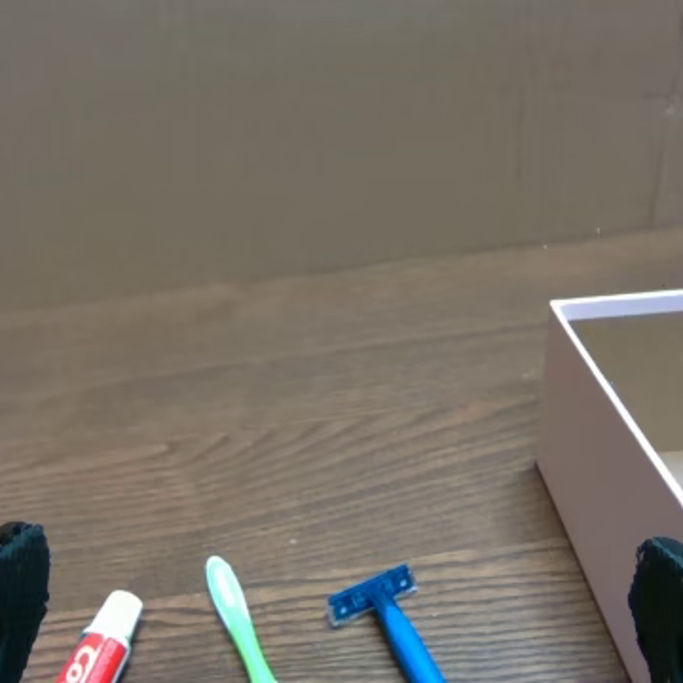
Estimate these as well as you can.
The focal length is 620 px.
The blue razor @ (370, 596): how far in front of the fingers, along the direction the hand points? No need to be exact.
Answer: 0.12 m.
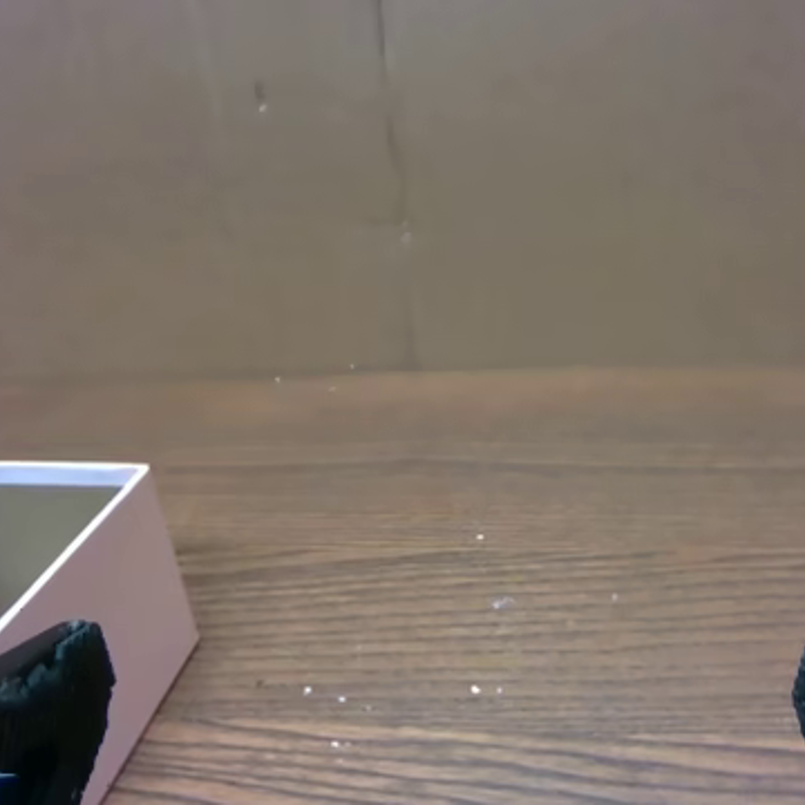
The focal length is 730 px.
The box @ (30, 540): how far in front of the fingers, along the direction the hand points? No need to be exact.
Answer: 0.21 m.
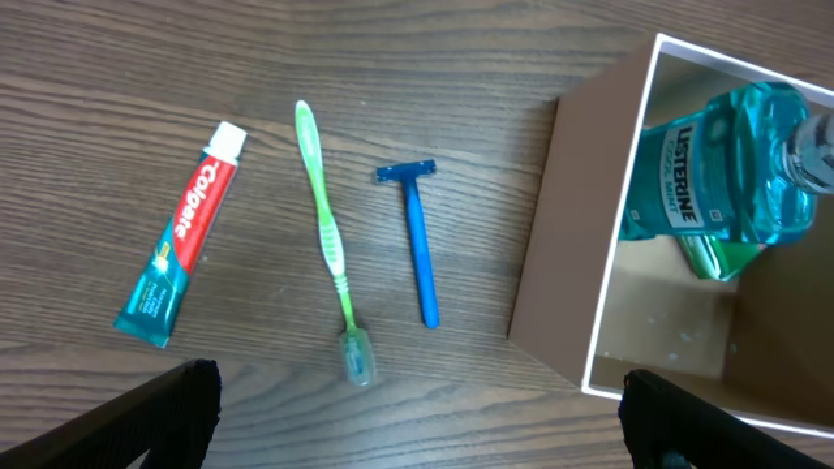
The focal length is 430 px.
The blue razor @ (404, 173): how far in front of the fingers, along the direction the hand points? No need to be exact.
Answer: 0.20 m.
